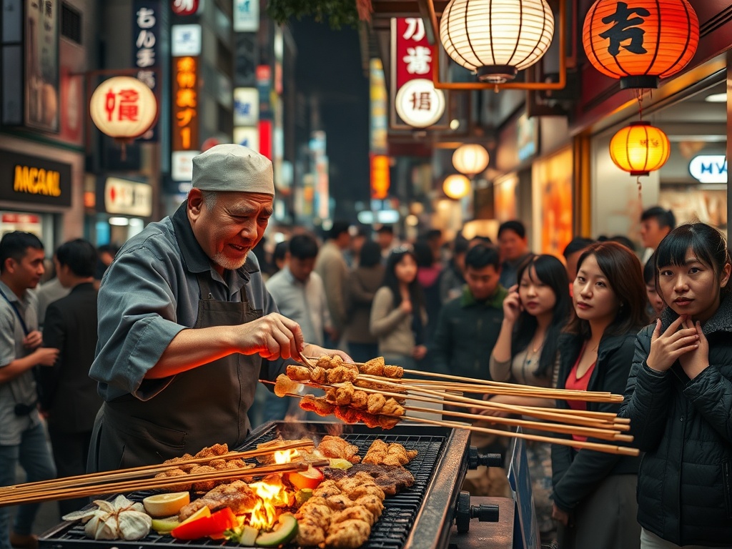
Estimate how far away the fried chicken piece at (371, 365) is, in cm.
353.8
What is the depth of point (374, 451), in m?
3.467
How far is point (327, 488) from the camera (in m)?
2.895
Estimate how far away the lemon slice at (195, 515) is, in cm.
254.9
